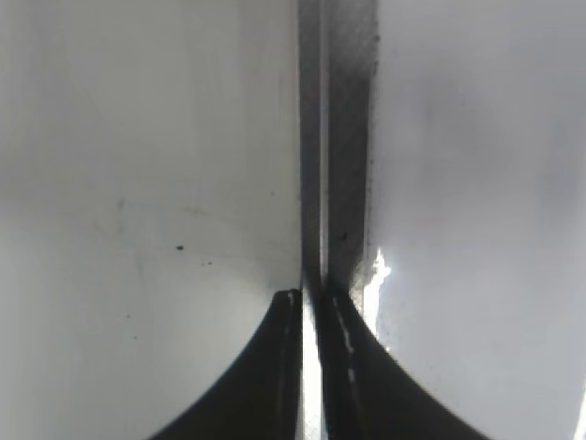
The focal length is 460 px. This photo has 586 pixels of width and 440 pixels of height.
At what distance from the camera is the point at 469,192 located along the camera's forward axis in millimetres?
112

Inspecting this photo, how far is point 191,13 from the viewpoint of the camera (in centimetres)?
10.0

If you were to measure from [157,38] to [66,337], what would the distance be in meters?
0.09

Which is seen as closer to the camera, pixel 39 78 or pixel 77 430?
pixel 39 78

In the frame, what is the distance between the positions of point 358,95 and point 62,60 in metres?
0.07

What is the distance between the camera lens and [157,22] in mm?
100

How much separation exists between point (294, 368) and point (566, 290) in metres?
0.08

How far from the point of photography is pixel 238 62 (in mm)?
103

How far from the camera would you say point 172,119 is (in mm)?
109

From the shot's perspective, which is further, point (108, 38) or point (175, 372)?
point (175, 372)

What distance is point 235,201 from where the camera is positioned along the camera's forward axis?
0.12 metres

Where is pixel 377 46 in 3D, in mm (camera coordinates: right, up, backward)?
(19, 38, -100)

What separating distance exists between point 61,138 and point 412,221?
88mm

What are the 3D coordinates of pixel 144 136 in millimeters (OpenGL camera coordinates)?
(-36, 20, -111)

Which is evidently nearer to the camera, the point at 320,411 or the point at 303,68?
the point at 303,68

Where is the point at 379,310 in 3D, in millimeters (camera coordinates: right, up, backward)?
(23, -24, -126)

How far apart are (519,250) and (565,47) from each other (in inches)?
1.91

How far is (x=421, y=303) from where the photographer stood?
125 mm

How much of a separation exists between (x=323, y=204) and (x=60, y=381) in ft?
0.32

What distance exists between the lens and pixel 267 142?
11.0cm

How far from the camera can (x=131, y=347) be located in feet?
0.45
